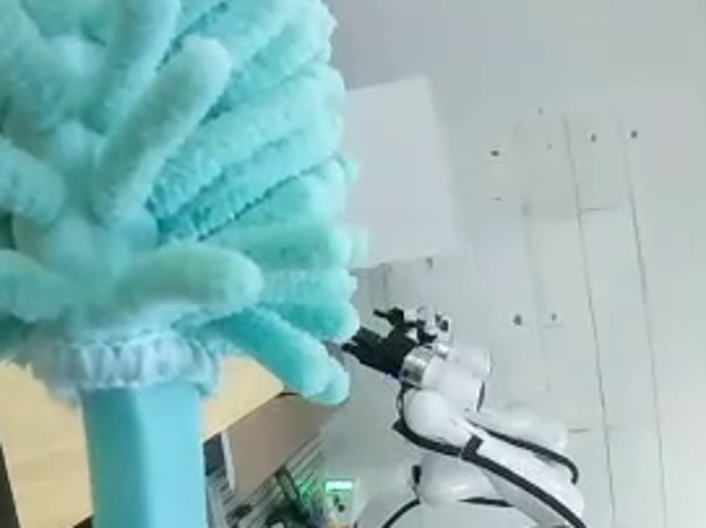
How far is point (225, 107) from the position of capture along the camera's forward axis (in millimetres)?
126

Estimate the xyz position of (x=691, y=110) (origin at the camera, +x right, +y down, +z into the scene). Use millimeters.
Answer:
(1192, -558, 3172)

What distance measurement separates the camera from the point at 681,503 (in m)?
3.292

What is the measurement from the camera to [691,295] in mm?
3236

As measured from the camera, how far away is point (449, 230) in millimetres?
2173

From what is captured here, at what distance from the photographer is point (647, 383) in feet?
10.809

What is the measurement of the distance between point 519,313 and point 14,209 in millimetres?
3346

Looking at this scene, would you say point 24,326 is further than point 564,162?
No

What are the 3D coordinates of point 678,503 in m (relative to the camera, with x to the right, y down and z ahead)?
(1.227, 0.839, 3.295)

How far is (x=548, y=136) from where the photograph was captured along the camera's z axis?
331.3cm

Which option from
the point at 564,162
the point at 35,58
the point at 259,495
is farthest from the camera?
the point at 564,162

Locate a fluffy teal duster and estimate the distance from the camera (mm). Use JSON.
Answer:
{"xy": [102, 110], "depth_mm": 118}

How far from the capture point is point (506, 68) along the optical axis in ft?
10.902

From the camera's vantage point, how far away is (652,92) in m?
3.202

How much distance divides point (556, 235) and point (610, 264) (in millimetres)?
219

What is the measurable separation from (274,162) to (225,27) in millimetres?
20

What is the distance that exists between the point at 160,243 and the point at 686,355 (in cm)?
337.7

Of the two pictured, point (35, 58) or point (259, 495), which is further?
point (259, 495)
